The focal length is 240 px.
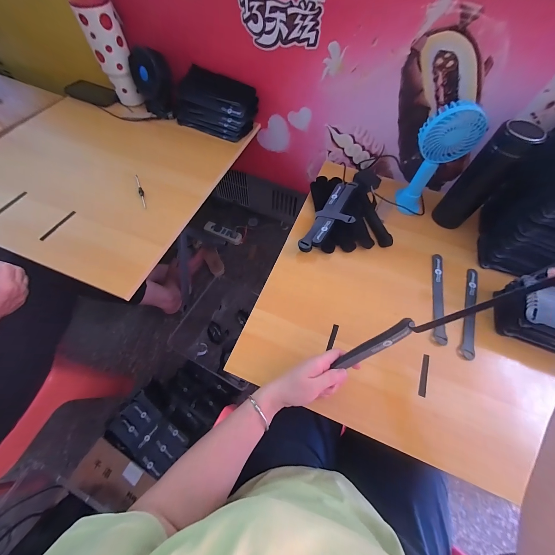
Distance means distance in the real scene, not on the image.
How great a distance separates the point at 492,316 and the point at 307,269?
354 millimetres

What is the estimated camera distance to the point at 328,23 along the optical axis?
50.9cm

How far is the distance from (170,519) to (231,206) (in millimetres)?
1086

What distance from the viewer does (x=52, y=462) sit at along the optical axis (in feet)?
2.59

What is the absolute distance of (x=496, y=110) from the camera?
491 millimetres

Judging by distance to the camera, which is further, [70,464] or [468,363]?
[70,464]

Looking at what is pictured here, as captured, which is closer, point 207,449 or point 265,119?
point 207,449

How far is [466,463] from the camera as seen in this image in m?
0.39

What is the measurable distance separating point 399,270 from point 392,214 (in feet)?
0.51

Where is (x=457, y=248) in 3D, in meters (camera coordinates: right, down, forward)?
(0.400, -0.063, 0.536)

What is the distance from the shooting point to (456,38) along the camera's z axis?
1.461 feet

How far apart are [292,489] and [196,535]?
17.8 centimetres

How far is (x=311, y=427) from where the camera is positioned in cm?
43.1

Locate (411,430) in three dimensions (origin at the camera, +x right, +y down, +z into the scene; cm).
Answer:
(26.0, 29.6, 46.7)

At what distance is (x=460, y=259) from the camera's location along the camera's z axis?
0.52 meters

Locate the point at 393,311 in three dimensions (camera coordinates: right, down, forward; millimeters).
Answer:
(229, 67, 475)

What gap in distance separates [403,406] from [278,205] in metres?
0.83

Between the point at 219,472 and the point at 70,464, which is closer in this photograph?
the point at 219,472

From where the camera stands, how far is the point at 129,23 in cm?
67.9

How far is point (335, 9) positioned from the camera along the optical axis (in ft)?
1.60

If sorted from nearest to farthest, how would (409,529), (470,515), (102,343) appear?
1. (409,529)
2. (470,515)
3. (102,343)

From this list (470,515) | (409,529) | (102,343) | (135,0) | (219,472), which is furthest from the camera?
(102,343)

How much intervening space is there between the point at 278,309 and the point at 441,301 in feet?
1.04
